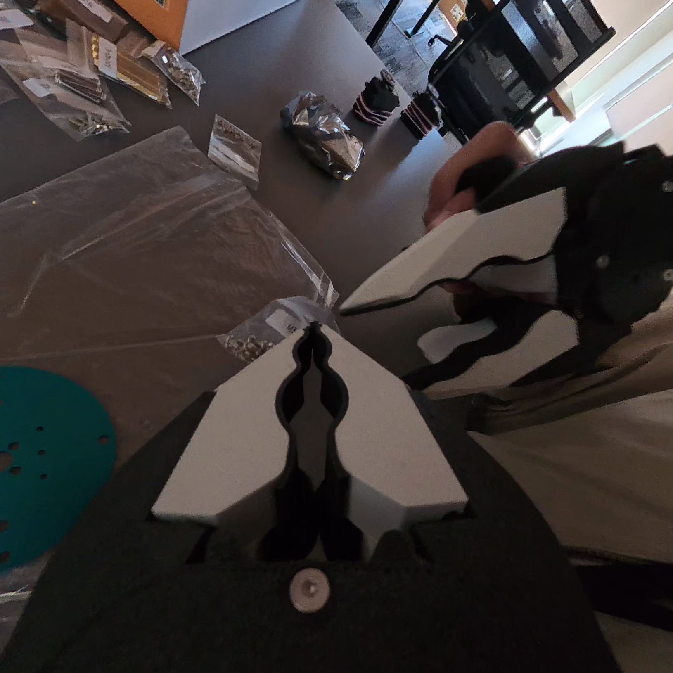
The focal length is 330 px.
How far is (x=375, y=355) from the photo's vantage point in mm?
282

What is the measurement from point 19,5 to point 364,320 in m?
0.304

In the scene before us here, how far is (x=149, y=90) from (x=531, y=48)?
213.2 centimetres

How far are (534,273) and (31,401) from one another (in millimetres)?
239

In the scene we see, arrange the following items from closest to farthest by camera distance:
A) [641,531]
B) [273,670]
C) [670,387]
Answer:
[273,670] < [641,531] < [670,387]

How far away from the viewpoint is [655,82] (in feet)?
12.351

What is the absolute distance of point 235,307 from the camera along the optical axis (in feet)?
0.715

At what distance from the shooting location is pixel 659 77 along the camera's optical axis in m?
3.791

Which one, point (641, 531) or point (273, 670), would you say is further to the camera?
point (641, 531)

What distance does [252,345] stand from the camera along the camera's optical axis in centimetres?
15.6

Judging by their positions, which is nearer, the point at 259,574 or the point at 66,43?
the point at 259,574

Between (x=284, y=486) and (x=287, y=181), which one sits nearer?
(x=284, y=486)

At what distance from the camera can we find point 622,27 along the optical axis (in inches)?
173.31

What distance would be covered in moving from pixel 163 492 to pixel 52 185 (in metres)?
0.201

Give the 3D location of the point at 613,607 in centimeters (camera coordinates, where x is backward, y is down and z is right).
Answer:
(-16.7, 13.7, 13.9)

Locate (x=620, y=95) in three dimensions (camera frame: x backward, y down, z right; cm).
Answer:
(-417.6, -269.4, 318.8)

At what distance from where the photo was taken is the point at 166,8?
0.251m

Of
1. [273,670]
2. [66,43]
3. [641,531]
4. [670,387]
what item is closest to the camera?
[273,670]

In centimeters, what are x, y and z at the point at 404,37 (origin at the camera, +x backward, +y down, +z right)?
(-328.5, -271.1, 60.5)

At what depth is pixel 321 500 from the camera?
199mm

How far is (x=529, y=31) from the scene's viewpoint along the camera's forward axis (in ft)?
5.503

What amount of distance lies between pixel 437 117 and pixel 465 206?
0.395m

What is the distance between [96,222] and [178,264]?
0.153 feet
